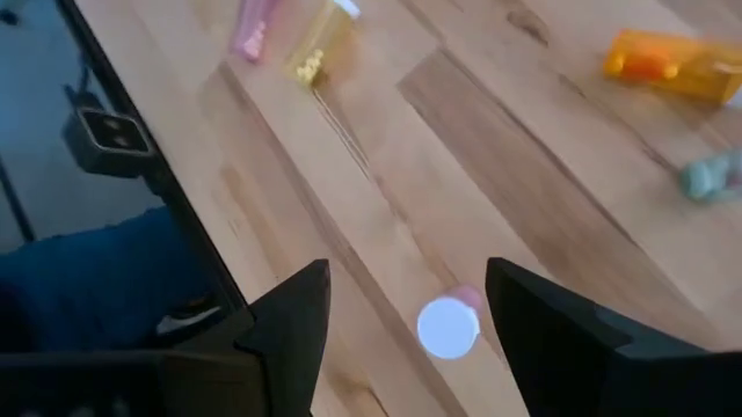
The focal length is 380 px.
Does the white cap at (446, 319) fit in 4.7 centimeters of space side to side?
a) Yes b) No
a
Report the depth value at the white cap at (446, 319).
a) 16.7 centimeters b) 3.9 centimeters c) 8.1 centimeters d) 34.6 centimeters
a
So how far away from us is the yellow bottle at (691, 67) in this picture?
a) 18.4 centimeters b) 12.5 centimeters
a
